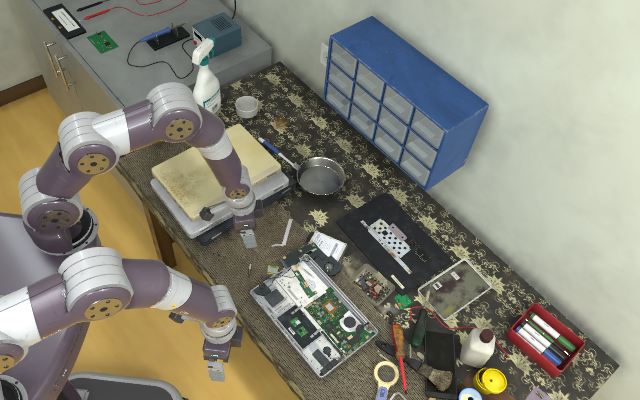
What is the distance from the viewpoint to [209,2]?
7.574 ft

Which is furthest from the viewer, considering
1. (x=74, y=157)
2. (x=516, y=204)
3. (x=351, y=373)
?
(x=516, y=204)

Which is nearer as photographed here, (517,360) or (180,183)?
(517,360)

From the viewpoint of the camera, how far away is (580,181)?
1.38 meters

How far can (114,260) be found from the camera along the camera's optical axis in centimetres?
84.8

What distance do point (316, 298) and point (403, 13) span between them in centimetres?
79.9

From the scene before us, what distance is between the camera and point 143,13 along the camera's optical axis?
223.8 centimetres

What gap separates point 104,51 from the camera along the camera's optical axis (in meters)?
2.09

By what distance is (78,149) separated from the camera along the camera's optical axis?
1012mm

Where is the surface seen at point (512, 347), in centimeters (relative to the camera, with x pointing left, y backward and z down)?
(-51.1, -155.6, 39.2)

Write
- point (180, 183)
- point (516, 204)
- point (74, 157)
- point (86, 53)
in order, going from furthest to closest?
point (86, 53)
point (180, 183)
point (516, 204)
point (74, 157)

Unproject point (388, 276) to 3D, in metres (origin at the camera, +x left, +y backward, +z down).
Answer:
(-0.193, -1.650, 0.215)

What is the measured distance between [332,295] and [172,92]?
76.4cm

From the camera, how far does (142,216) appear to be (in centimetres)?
261.9

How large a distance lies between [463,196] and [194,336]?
120.8cm

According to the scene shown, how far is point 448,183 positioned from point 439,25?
494 mm

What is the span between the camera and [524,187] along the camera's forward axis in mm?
1530

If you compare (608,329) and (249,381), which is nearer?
(608,329)

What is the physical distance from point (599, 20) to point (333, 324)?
0.94 metres

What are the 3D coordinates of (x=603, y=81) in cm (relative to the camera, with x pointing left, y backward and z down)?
(-58.3, -120.5, -24.4)

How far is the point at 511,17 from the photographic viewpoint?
4.276 feet

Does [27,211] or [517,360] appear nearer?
[27,211]

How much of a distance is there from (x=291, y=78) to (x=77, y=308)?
4.754 ft
